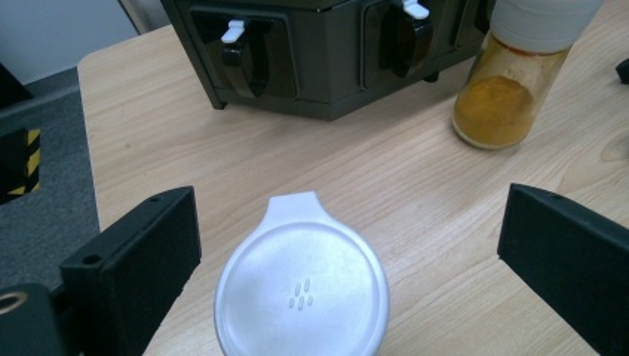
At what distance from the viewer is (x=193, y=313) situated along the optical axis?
23.5 centimetres

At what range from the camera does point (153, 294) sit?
7.1 cm

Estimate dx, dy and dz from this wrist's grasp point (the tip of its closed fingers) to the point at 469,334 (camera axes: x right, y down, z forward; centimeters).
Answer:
(9.2, 9.5, 9.7)

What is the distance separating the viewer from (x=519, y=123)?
0.844ft

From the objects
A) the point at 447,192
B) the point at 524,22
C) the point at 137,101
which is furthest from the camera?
the point at 137,101

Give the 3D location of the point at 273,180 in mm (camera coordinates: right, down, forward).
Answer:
(-38, 1, 296)

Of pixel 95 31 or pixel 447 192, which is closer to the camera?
pixel 447 192

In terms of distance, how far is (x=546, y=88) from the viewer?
23.7 centimetres

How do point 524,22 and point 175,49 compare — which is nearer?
point 524,22

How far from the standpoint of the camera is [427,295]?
0.752ft

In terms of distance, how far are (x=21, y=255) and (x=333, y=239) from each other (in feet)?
4.293

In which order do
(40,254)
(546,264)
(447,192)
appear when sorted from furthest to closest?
1. (40,254)
2. (447,192)
3. (546,264)

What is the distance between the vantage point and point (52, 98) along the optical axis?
147.2 centimetres

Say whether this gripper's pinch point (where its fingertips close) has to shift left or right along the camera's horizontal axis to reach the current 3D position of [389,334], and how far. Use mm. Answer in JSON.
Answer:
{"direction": "right", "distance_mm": 41}

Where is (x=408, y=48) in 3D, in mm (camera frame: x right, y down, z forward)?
(71, -99, 244)

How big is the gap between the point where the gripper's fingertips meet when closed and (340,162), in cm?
19.0

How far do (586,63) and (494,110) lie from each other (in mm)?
204

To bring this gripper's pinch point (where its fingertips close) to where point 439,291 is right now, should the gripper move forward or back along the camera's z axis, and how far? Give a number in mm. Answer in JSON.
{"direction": "forward", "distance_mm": 116}

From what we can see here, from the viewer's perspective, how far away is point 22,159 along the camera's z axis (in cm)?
124.1

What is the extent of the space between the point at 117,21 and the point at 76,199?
2.804 ft

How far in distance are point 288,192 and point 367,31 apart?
0.478ft

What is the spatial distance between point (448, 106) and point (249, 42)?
0.209m

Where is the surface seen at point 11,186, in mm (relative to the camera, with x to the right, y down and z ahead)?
(-1112, 27, 1171)

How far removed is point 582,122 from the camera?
30.4cm

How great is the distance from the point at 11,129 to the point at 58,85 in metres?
0.267

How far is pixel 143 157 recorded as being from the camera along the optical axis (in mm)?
330

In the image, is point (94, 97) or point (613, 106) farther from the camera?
point (94, 97)
